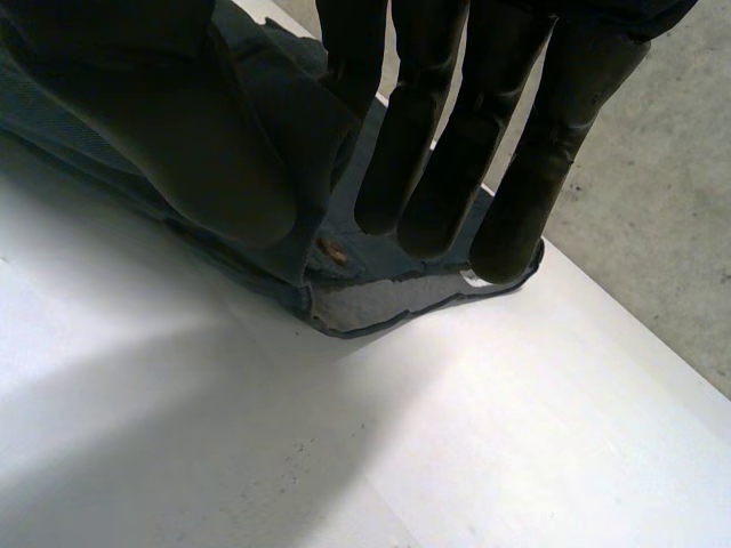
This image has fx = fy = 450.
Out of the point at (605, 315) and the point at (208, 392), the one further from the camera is the point at (605, 315).
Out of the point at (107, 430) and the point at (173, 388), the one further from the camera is the point at (173, 388).
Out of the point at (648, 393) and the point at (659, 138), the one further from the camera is the point at (659, 138).
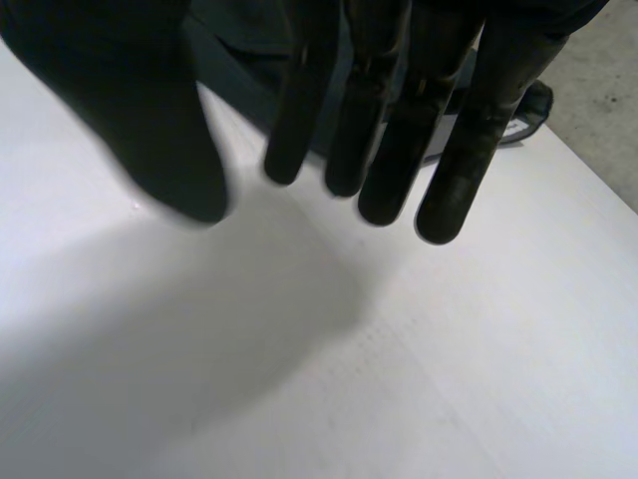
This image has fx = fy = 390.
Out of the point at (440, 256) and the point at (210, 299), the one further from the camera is the point at (440, 256).
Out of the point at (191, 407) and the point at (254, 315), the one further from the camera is the point at (254, 315).
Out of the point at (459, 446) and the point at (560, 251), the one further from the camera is the point at (560, 251).
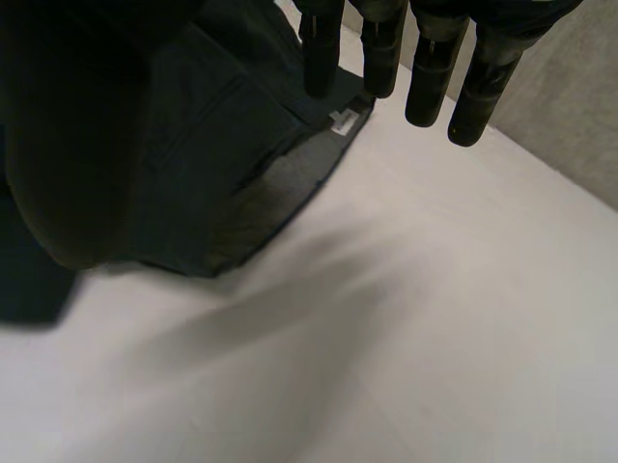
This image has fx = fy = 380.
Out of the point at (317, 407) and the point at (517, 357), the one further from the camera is the point at (517, 357).
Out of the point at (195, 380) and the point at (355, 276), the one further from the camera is the point at (355, 276).
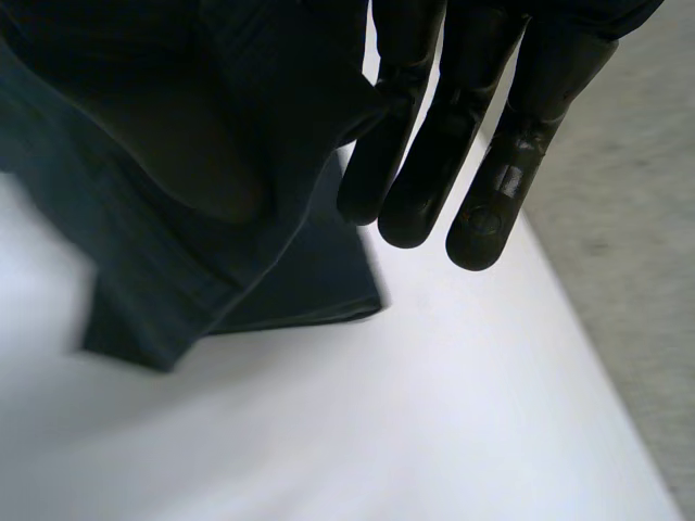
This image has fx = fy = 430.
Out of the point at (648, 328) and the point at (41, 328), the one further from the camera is the point at (648, 328).
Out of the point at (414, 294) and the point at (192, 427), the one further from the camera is the point at (414, 294).
